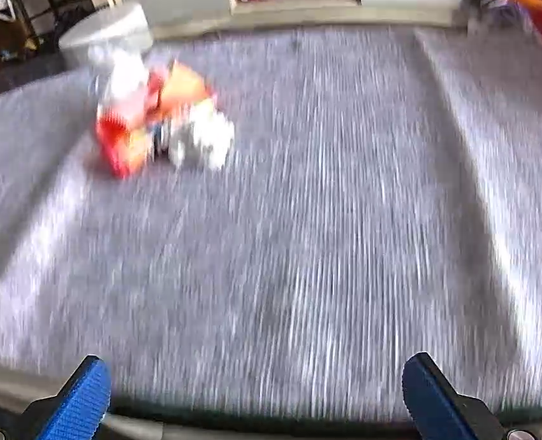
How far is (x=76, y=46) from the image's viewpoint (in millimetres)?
1101

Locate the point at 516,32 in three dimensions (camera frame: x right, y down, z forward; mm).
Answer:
(299, -235, 371)

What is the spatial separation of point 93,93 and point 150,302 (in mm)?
305

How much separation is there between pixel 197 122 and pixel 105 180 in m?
0.086

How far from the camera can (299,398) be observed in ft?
0.521

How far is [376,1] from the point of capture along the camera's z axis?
51.27 inches

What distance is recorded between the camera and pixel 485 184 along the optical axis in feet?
0.730

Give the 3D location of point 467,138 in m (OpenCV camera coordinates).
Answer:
(0.141, -0.061, 0.254)

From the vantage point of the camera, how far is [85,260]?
23.0 centimetres

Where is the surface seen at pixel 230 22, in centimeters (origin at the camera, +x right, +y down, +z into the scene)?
(-15.5, -80.7, 144.8)

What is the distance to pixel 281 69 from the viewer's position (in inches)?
14.12

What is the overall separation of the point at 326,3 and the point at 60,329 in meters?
1.506

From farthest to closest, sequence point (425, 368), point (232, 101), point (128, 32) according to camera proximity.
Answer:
point (128, 32)
point (232, 101)
point (425, 368)

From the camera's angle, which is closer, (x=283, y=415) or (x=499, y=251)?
(x=283, y=415)

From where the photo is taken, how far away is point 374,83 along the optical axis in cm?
32.3

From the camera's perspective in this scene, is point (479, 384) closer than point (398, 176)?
Yes

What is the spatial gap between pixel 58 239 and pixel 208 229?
11.2 centimetres

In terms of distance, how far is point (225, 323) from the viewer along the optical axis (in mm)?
189

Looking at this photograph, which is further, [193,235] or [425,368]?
[193,235]

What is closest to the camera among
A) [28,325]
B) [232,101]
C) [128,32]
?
[28,325]

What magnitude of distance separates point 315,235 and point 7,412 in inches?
25.62

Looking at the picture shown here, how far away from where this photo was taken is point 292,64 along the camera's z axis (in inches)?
14.27

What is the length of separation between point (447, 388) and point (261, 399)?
0.097m
